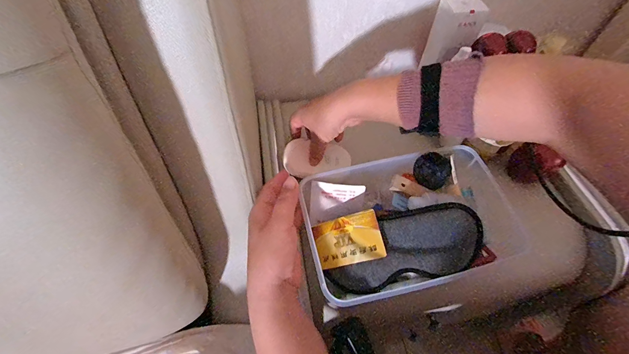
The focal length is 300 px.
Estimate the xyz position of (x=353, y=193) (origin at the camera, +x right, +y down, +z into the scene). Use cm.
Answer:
(4.9, 2.1, 36.7)

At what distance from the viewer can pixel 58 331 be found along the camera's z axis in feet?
1.046

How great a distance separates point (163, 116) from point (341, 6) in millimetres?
334

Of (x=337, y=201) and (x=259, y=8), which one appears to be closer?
(x=337, y=201)

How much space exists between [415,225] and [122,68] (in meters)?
0.321

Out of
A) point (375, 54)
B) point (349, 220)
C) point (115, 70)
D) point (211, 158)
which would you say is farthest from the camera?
point (375, 54)

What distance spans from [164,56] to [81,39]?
5.3 centimetres

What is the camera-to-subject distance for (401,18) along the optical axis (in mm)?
503

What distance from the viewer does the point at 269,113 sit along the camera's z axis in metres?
0.548

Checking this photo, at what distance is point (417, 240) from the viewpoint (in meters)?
0.330

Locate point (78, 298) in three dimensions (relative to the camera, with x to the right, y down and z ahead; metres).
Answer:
(-0.253, 0.130, 0.317)

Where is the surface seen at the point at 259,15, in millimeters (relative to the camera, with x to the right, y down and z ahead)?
(-84, -245, 448)

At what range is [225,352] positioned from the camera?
0.371m

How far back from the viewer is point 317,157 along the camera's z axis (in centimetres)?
46.1

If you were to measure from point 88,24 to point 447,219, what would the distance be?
0.374 meters

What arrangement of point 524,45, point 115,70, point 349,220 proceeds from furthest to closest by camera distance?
point 524,45
point 349,220
point 115,70

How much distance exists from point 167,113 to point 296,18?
283 mm

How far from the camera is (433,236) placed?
333mm

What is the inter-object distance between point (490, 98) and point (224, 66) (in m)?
0.247

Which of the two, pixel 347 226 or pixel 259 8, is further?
pixel 259 8

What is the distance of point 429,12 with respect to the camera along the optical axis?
0.500m

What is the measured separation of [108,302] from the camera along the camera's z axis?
328 mm

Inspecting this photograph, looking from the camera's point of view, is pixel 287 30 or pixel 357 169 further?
pixel 287 30
